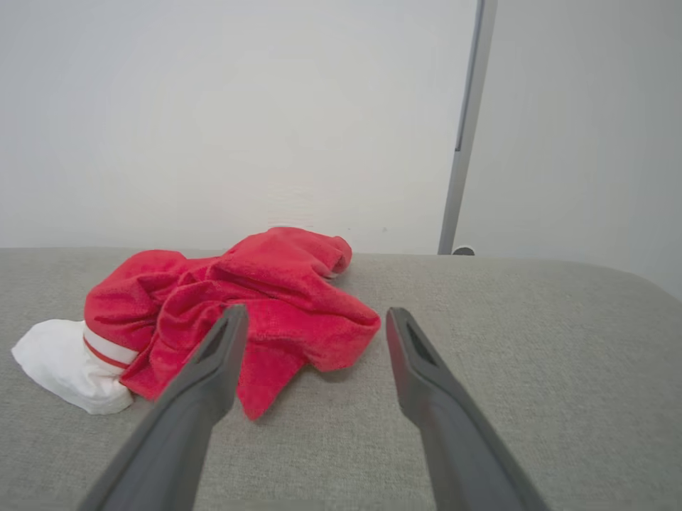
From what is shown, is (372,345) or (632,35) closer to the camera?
(372,345)

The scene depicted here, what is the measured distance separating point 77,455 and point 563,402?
1.022ft

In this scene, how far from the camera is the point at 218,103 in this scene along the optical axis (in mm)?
552

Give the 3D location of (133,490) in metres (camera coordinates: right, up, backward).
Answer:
(-0.033, -0.038, -0.053)

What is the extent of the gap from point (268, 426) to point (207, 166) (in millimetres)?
503

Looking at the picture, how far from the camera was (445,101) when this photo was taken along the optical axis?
548mm

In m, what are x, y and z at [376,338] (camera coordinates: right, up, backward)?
(0.028, -0.067, -0.288)

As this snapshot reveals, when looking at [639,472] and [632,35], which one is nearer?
[639,472]

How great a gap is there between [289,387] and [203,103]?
1.629 feet

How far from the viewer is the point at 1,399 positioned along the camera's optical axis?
22.2cm

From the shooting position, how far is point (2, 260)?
1.411 feet

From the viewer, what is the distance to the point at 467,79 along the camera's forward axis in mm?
537

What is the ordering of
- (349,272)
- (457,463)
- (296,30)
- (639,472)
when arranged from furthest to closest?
(296,30)
(349,272)
(639,472)
(457,463)

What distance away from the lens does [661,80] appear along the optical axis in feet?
1.761

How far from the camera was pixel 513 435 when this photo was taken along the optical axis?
221 millimetres

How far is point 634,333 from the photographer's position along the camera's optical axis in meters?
0.320

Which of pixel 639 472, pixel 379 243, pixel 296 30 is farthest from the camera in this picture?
pixel 379 243

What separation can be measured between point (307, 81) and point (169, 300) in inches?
17.31

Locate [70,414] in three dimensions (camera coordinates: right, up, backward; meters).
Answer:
(-0.180, -0.106, -0.216)

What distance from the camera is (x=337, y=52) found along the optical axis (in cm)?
51.9

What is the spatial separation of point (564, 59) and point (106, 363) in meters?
0.674

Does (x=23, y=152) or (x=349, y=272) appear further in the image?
(x=23, y=152)

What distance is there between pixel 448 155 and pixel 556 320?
13.30 inches
